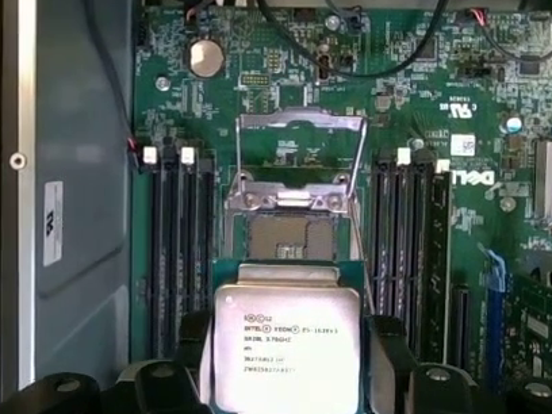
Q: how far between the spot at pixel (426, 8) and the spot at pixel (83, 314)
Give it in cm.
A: Estimated: 24.8 cm.
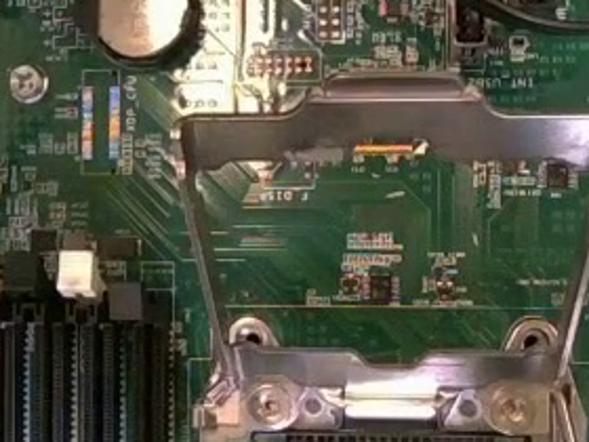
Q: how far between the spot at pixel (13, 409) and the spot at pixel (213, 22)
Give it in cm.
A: Estimated: 8.8 cm.
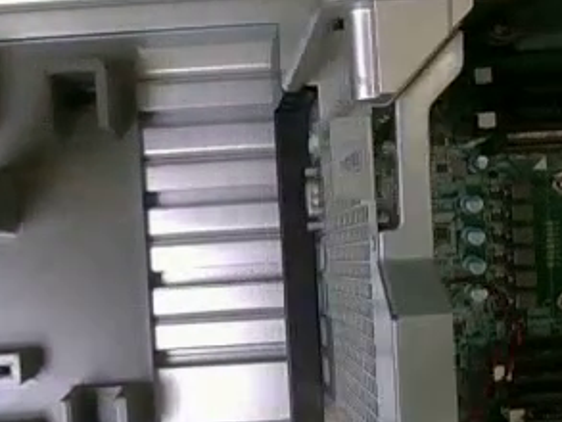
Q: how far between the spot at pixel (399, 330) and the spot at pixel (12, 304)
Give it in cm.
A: Estimated: 21.8 cm.
